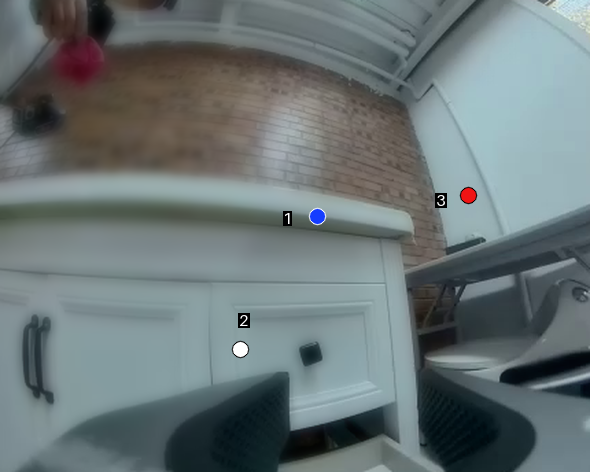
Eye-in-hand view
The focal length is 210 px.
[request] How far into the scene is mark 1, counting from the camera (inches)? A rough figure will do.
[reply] about 13 in
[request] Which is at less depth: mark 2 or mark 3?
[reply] mark 2
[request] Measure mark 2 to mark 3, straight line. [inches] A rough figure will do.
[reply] about 55 in
